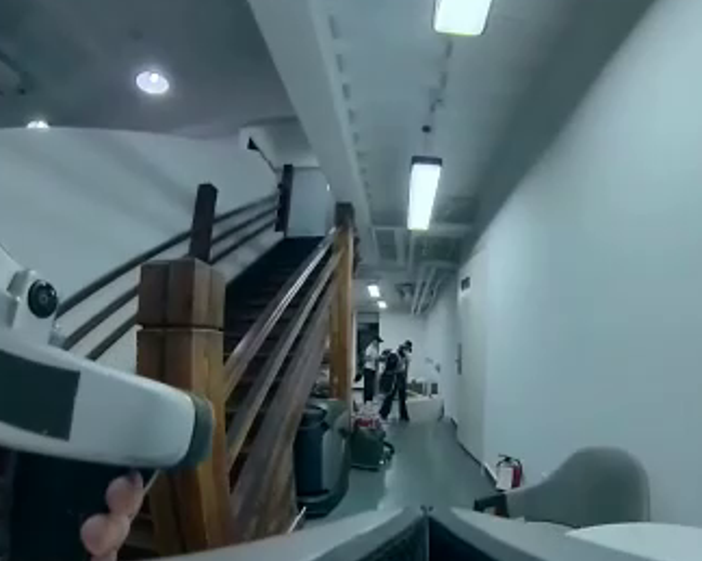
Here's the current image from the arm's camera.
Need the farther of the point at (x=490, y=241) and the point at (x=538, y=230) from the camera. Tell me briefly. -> The point at (x=490, y=241), I'd say.
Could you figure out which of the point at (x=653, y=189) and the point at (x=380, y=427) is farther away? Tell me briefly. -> The point at (x=380, y=427) is farther.
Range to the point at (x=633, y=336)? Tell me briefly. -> Maybe 75 centimetres.
